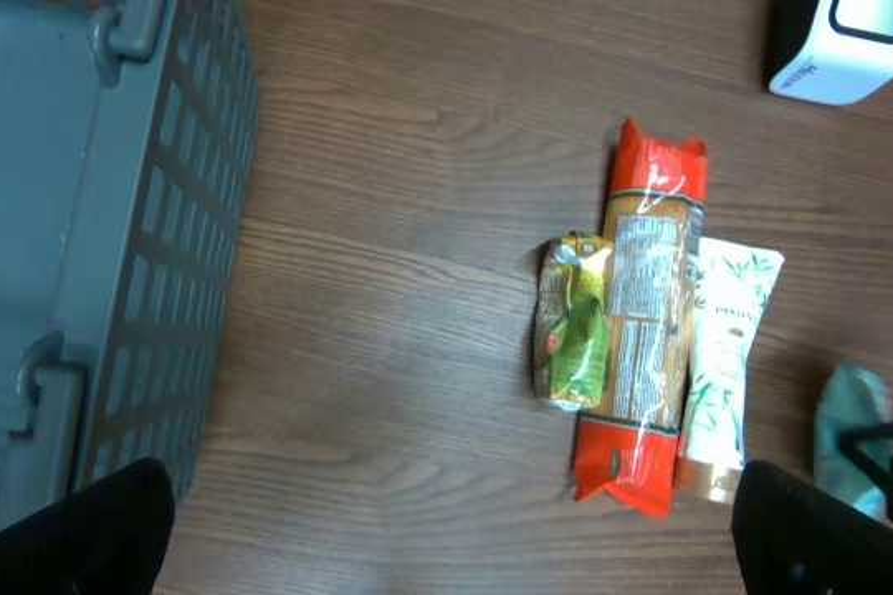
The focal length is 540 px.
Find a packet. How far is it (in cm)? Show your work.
Pixel: (573, 337)
Endpoints: (570, 410), (574, 232)
Span in the image = sqrt((574 - 570)**2 + (410 - 232)**2) = 178 px
True span ~ 13.0 cm
Depth = focal length * true span / span in the image = 540 * 13.0 / 178 = 39.4 cm
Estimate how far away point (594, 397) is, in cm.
38.2
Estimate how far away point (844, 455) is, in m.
0.415
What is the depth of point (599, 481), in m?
0.403
